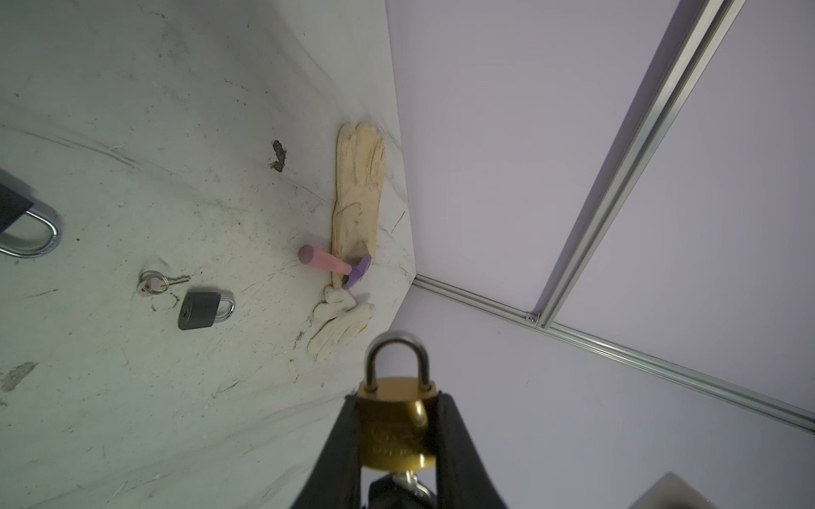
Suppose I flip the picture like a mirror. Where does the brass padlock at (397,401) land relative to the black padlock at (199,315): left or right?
left

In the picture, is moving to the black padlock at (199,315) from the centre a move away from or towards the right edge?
away from

